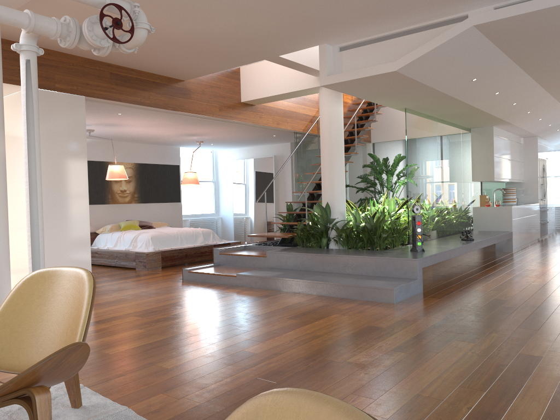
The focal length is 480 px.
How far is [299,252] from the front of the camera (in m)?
6.14

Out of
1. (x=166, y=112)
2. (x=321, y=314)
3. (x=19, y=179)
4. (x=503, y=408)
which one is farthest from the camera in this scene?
(x=166, y=112)

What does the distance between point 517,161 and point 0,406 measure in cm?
1053

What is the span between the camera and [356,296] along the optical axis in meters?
4.97

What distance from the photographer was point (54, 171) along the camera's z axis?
5143mm

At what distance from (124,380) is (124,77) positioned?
4.06 m

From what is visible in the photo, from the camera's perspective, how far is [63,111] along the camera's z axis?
5.23m

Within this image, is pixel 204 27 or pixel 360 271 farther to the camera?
pixel 360 271

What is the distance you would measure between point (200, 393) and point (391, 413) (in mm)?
1014

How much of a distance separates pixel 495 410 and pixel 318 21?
3.58 m

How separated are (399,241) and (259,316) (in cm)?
289

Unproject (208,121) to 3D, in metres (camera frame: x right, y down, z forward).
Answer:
(-1.16, -1.42, 7.80)

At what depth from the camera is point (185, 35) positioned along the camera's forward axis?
189 inches

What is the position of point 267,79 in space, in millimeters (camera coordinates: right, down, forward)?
(-181, -1926, 7133)

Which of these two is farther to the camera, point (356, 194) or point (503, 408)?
point (356, 194)

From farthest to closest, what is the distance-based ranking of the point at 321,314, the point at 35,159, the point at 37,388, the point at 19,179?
the point at 19,179
the point at 321,314
the point at 35,159
the point at 37,388

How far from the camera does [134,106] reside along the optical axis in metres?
6.16

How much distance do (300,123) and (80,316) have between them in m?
6.93

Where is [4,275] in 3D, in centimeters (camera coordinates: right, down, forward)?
(-212, 51, 372)

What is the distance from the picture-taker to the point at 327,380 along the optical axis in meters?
2.76

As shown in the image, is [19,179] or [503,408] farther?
[19,179]

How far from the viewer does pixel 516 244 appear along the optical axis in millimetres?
8822

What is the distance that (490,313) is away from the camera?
4210mm
